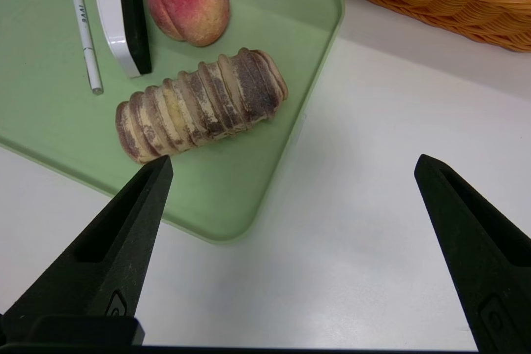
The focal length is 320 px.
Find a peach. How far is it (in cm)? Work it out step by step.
Pixel: (191, 20)
Opposite edges: (156, 23), (227, 23)
Size in pixels = 227 − 156 = 71 px
Physical size ≈ 6.3 cm
Distance from the camera = focal length × physical size / size in pixels = 320 × 6.3 / 71 = 28.4 cm
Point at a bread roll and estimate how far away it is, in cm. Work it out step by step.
Pixel: (206, 106)
Opposite edges: (118, 136), (280, 74)
Size in pixels = √((280 − 118)² + (136 − 74)²) = 173 px
Physical size ≈ 14.7 cm
Distance from the camera = focal length × physical size / size in pixels = 320 × 14.7 / 173 = 27.2 cm
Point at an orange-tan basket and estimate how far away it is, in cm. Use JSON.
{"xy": [521, 25], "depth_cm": 24.1}
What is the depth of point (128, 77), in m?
0.32
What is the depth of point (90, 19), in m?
0.33
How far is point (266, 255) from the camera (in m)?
0.28
